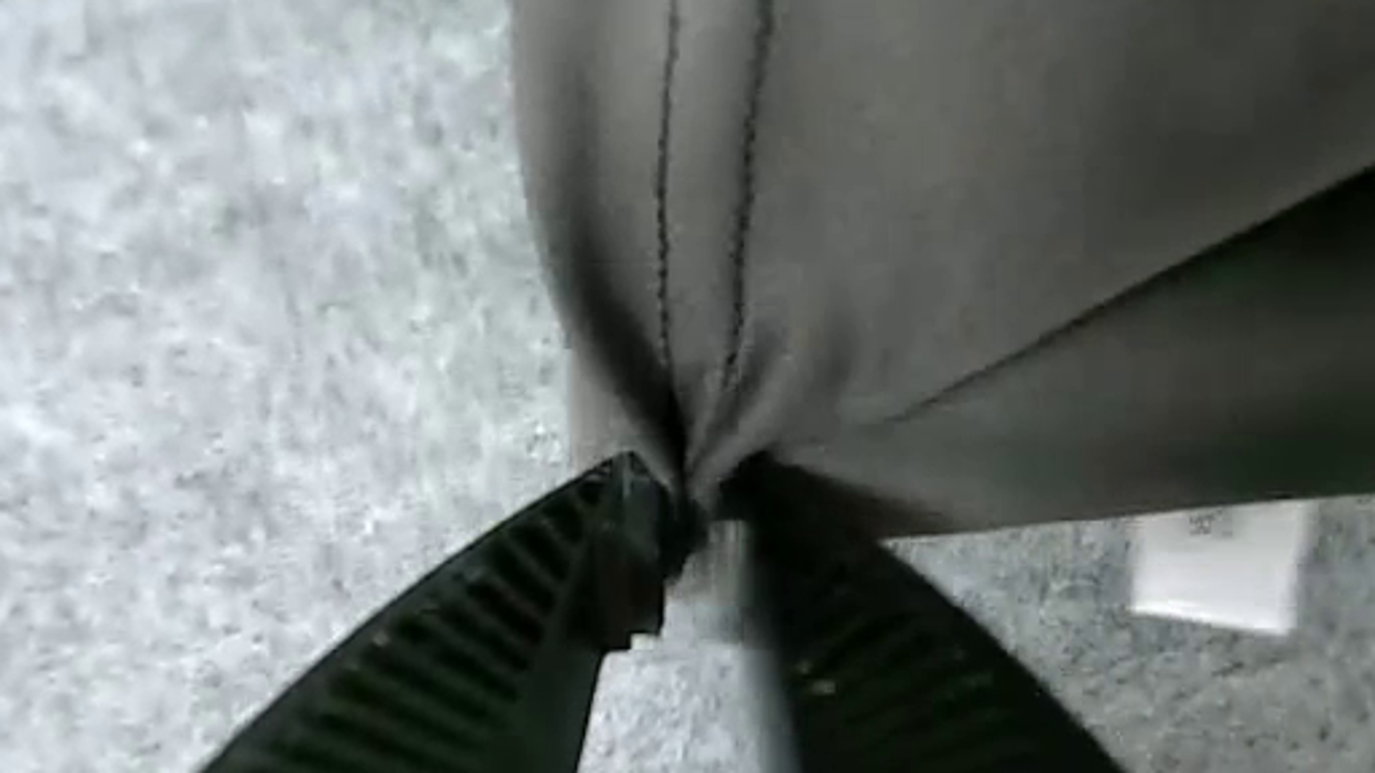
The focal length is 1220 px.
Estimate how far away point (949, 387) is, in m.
0.12
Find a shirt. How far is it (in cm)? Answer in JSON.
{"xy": [1008, 65], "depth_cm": 10.8}
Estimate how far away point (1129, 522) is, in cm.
13.5
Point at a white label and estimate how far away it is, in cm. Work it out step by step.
Position in the image: (1215, 567)
Edge pixels: (1131, 570), (1301, 570)
Size in the image = 1301 - 1131 = 170 px
Actual size: about 1.9 cm
Depth = focal length * actual size / size in the image = 1220 * 1.9 / 170 = 13.6 cm
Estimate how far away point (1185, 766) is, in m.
0.15
